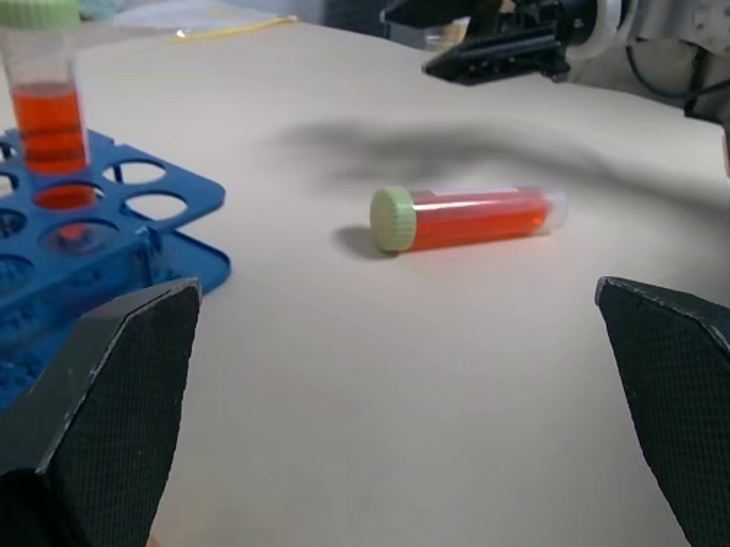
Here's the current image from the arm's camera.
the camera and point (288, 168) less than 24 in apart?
yep
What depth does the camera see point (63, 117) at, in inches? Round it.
9 in
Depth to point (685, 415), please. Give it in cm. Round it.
8 cm
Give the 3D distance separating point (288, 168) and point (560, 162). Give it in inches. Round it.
8 in
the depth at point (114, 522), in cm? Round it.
7 cm
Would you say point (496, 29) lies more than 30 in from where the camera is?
nope
